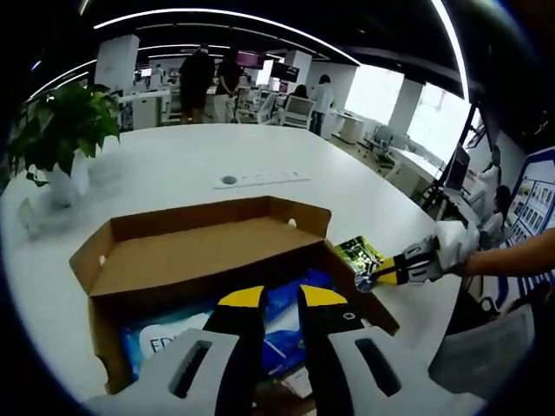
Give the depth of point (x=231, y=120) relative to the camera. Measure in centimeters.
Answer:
257.2 centimeters
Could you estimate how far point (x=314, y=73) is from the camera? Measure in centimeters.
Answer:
560.0 centimeters
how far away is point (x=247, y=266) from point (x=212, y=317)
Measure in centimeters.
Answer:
10.8 centimeters
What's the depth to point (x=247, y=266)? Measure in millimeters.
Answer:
179 millimeters
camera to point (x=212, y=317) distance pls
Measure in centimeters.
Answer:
7.2 centimeters
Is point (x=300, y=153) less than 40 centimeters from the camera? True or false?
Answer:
false
